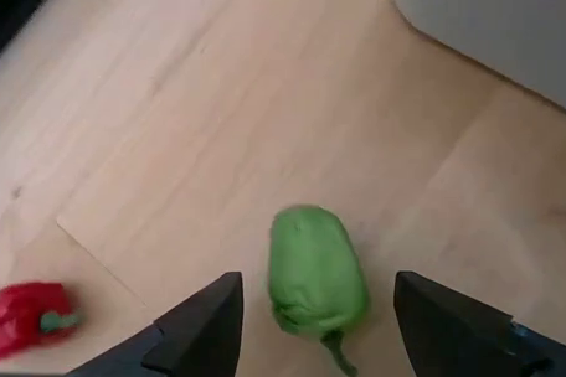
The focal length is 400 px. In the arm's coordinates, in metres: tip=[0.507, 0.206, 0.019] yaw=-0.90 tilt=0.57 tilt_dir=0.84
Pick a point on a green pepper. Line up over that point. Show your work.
Green pepper: pixel (317, 278)
Where the gripper would land: (319, 297)
Offset right in the picture: about 0.000 m
Offset up in the picture: about 0.004 m
Picture right, in the arm's axes = (cos(yaw), sin(yaw)) = (cos(-0.90), sin(-0.90)) = (0.622, -0.783)
Picture up, in the arm's axes = (-sin(yaw), cos(yaw)) = (0.783, 0.622)
Move = offset right * picture right + offset up * picture up = 0.000 * (0.622, -0.783) + 0.004 * (0.783, 0.622) = (0.003, 0.002) m
Goal = tip + move = (0.507, 0.206) + (0.003, 0.002) = (0.510, 0.208) m
Length of the move = sqrt(0.003^2 + 0.002^2) = 0.004 m
Lined up already (within 0.02 m)? 0.004 < 0.02, so yes
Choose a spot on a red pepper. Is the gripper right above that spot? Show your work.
Red pepper: pixel (10, 321)
Where the gripper would land: (319, 297)
Offset right in the picture: about -0.090 m
Offset up in the picture: about -0.006 m
Picture right, in the arm's axes = (cos(yaw), sin(yaw)) = (cos(-0.90), sin(-0.90)) = (0.622, -0.783)
Picture up, in the arm's axes = (-sin(yaw), cos(yaw)) = (0.783, 0.622)
Move = offset right * picture right + offset up * picture up = -0.090 * (0.622, -0.783) + (-0.006) * (0.783, 0.622) = (-0.061, 0.067) m
Goal = tip + move = (0.507, 0.206) + (-0.061, 0.067) = (0.446, 0.273) m
Length of the move = sqrt((-0.061)^2 + 0.067^2) = 0.091 m
Lined up (within 0.02 m)? 0.091 >= 0.02, so no
